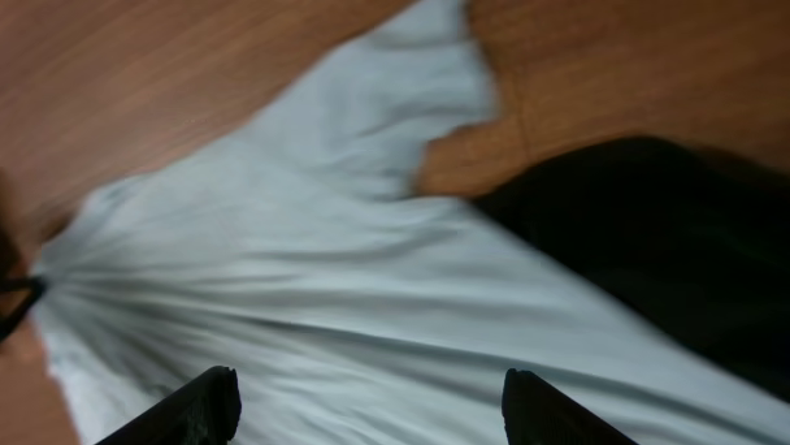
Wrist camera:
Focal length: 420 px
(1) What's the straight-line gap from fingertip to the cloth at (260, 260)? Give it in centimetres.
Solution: about 31 centimetres
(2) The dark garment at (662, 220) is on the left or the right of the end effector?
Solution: right
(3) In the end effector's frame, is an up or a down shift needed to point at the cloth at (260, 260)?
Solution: down
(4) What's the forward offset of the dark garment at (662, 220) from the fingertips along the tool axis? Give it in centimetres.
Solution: about 20 centimetres
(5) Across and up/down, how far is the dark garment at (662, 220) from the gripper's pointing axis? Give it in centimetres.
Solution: 20 centimetres right; 4 centimetres down
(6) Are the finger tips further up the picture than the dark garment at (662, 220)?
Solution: no
